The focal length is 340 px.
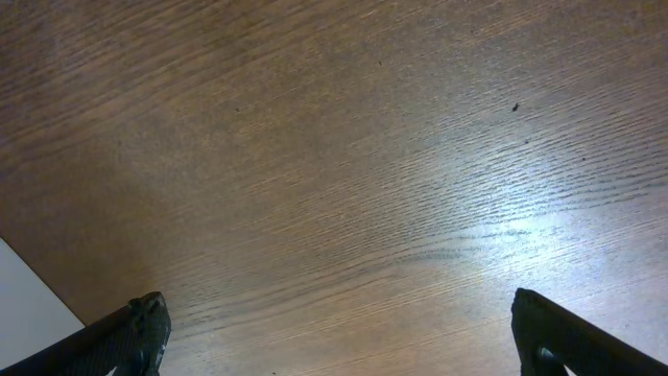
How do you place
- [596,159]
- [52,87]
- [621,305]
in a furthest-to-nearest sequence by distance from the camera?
[621,305], [596,159], [52,87]

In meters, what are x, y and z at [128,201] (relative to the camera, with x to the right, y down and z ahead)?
(-0.131, 0.009, 0.218)

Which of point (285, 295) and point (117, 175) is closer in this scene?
point (117, 175)

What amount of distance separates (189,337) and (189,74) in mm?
204

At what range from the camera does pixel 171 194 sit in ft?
0.711

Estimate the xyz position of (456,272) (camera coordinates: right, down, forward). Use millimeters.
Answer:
(91, 62, 246)

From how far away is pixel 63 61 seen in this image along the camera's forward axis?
0.183 m

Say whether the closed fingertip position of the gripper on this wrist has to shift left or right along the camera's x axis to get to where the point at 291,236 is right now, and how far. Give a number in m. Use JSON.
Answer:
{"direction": "left", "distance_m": 0.027}

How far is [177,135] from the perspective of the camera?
0.201 m

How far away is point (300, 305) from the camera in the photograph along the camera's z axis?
257 millimetres

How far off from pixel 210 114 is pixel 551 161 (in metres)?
0.210

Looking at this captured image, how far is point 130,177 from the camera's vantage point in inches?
8.31

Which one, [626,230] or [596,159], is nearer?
[596,159]

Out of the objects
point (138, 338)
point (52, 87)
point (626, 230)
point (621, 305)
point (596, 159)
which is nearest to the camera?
point (138, 338)

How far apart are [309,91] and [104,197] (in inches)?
5.88

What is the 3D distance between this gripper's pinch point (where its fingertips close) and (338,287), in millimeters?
161

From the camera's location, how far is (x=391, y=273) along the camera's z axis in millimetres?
246

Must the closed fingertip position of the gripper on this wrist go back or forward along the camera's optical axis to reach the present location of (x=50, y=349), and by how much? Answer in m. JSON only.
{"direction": "back", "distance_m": 0.031}

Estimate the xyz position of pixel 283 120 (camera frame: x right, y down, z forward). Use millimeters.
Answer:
(-28, -39, 198)

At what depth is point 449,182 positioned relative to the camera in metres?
0.216

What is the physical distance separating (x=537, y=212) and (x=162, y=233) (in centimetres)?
25.3

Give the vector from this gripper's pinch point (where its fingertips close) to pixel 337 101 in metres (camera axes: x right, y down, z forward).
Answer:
(0.004, -0.083, 0.099)

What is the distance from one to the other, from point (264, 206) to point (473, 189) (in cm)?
13.6

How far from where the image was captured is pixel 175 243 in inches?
9.15

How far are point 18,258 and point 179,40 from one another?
7.75 inches

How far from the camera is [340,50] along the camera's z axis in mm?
183

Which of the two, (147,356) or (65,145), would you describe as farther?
(65,145)
